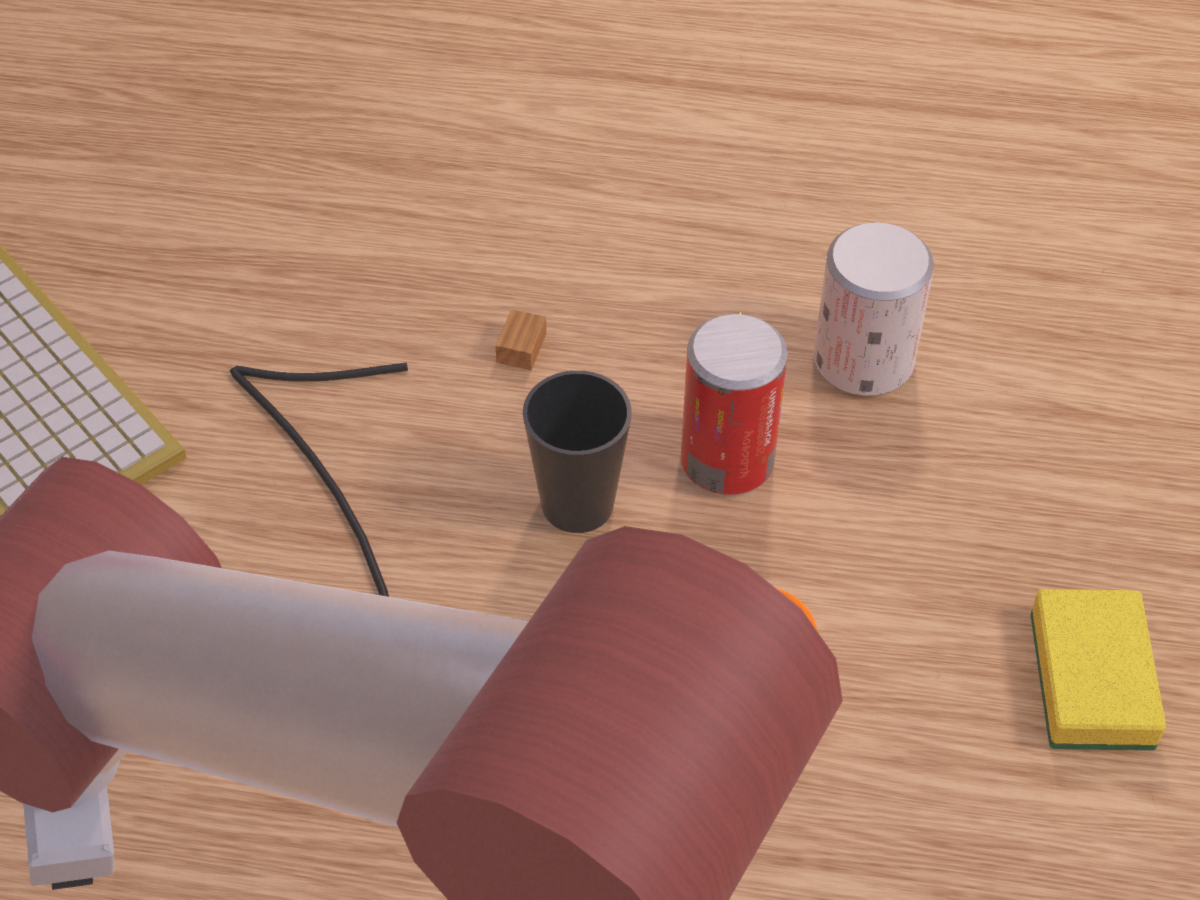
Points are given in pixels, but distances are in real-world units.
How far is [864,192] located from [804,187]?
0.155 feet

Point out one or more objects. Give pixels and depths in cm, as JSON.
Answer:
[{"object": "can", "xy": [872, 308], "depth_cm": 136.6}, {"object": "block", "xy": [521, 339], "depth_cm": 145.0}]

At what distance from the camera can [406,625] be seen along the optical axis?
2.312 ft

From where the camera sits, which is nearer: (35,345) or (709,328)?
(709,328)

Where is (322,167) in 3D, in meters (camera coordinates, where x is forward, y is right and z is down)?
(1.588, -0.221, -0.225)

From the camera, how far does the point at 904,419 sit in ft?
4.69

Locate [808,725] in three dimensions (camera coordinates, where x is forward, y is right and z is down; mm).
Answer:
(657, 69, 91)

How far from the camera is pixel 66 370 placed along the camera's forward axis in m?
1.44

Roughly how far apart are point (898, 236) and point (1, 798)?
702mm

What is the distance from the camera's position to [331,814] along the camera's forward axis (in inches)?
48.53

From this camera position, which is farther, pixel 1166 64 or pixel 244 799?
pixel 1166 64

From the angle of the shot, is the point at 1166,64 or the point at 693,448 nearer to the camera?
the point at 693,448

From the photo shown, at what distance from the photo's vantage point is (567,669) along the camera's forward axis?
63.0cm

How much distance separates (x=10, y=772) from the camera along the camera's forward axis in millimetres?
862

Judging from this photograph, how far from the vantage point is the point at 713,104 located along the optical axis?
1636mm

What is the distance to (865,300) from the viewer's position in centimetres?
136.2

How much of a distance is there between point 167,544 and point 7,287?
27.14 inches

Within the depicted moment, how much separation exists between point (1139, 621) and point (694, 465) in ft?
1.02
